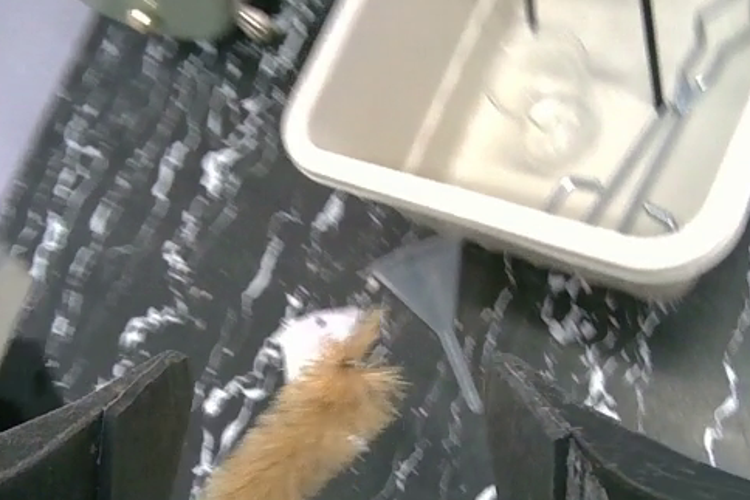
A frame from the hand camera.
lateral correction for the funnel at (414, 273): right
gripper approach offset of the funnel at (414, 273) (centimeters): 21.4
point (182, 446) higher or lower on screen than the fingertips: lower
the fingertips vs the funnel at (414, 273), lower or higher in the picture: lower
